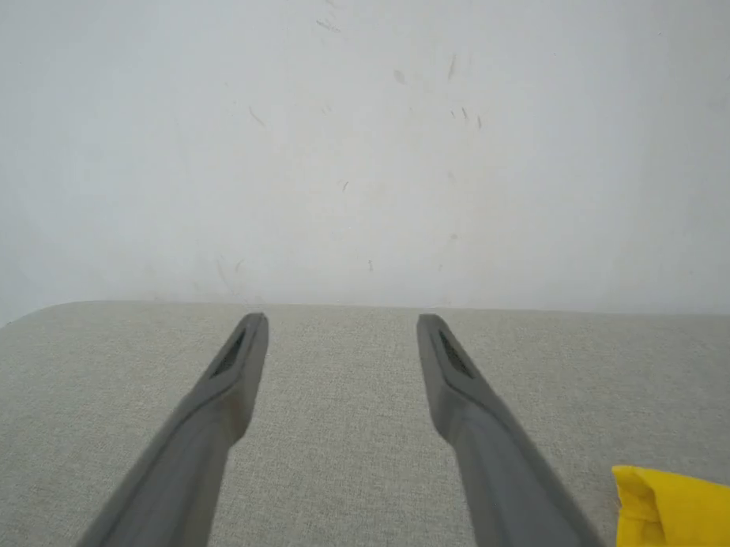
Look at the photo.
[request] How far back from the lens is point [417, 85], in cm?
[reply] approx. 48.4 cm
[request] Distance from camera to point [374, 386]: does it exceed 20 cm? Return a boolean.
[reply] true
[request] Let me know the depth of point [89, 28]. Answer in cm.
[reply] approx. 51.0 cm
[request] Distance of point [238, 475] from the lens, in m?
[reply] approx. 0.262 m
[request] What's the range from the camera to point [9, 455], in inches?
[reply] approx. 11.3 in
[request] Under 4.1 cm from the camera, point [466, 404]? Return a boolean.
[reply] false
